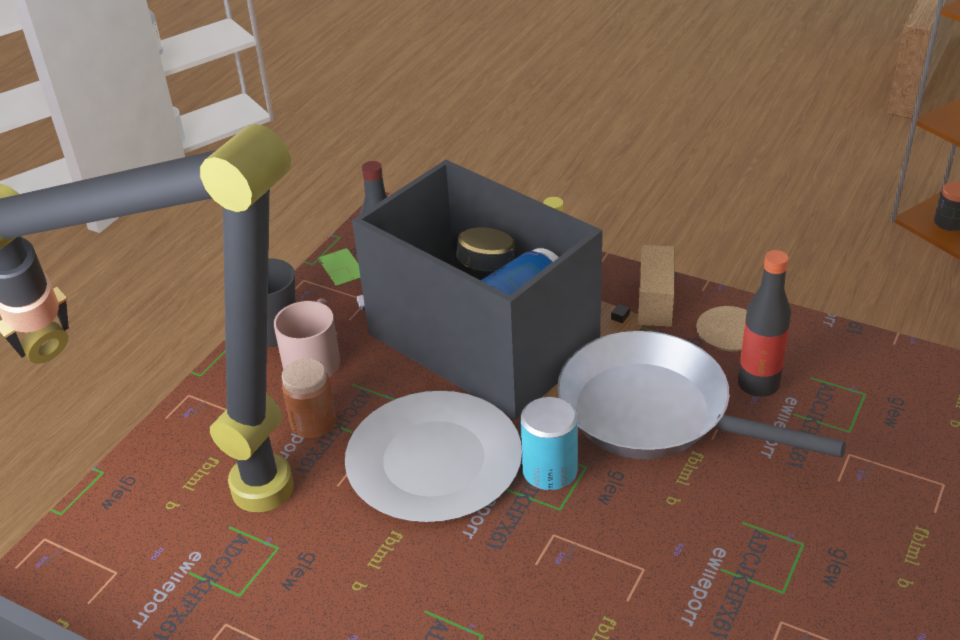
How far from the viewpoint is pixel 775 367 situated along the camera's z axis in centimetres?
167.4

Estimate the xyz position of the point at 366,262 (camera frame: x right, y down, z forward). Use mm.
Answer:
(-167, -85, 1745)

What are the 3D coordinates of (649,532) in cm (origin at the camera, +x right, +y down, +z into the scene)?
(21.9, 27.5, 153.1)

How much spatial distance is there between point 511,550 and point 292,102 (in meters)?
2.494

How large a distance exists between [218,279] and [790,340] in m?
1.708

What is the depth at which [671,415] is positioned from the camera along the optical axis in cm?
168.2

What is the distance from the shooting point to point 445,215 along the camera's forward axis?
1.863m

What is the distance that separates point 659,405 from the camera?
1.698 meters

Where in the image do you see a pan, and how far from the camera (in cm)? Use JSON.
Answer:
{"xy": [659, 398], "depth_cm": 170.9}

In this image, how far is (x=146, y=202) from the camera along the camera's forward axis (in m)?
1.277

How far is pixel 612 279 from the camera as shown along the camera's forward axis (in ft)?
6.324

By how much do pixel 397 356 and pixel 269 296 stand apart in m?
0.214

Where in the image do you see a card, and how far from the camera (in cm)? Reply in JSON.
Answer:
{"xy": [340, 266], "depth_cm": 198.8}

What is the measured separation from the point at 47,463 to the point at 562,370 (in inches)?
55.32

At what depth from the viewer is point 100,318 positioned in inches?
116.51

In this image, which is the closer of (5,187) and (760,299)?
(5,187)

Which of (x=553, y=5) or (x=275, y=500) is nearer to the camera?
(x=275, y=500)

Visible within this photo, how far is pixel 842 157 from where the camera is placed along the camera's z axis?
3340mm

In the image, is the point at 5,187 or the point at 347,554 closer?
the point at 5,187
